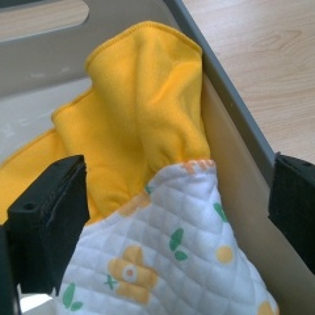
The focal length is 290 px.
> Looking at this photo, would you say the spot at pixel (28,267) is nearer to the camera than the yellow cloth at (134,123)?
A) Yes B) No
A) Yes
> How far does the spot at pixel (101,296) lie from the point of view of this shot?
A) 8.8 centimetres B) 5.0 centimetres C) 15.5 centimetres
C) 15.5 centimetres
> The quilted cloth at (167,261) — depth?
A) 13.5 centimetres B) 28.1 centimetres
A) 13.5 centimetres
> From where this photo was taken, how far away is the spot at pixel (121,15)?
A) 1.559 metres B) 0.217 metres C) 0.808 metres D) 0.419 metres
B) 0.217 metres
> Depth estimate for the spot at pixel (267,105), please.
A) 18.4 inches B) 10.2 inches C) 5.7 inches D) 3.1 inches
B) 10.2 inches
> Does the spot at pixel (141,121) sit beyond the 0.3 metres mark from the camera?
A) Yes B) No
B) No
